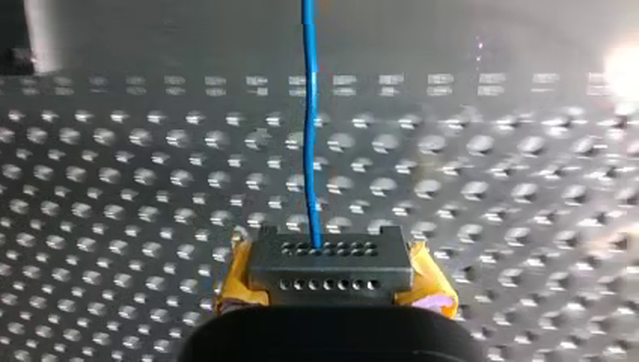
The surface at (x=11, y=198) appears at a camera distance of 10 inches.
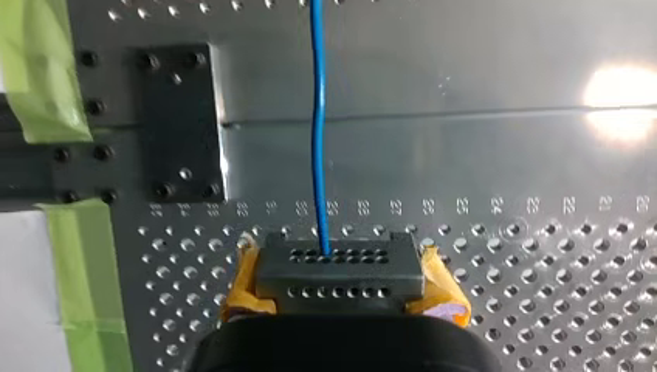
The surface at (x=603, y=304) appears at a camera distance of 11 inches.
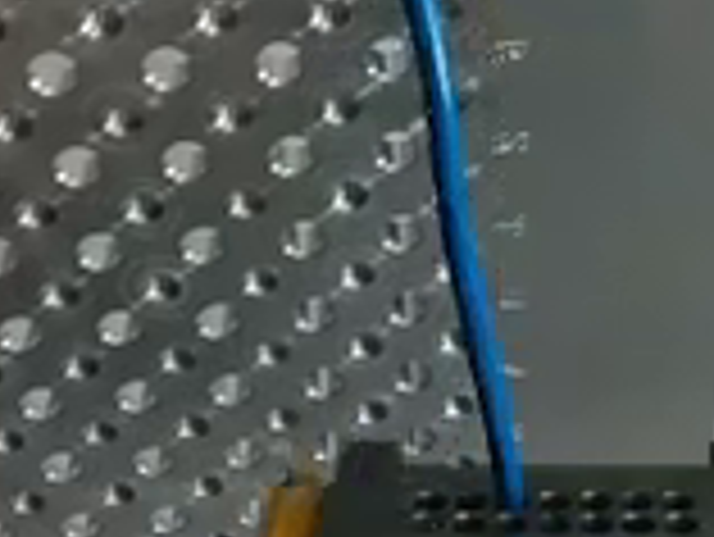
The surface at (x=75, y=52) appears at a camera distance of 10 inches.
